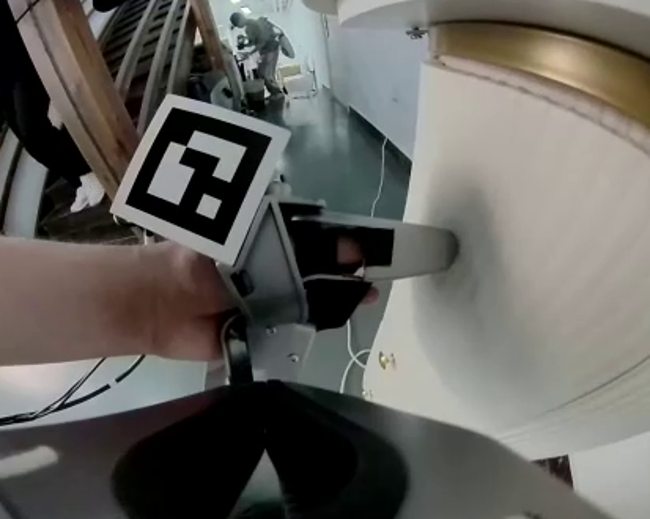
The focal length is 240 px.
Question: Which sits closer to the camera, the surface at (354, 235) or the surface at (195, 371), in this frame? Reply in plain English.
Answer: Looks like the surface at (354, 235).

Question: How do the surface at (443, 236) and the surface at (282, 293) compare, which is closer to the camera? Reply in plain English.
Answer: The surface at (282, 293) is closest.

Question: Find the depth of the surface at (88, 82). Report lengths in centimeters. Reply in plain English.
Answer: Close to 37.6cm.

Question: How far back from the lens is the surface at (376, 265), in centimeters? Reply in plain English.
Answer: Roughly 13.1cm from the viewpoint.

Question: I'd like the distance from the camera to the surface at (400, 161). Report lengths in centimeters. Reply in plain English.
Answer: Somewhere near 146.7cm.

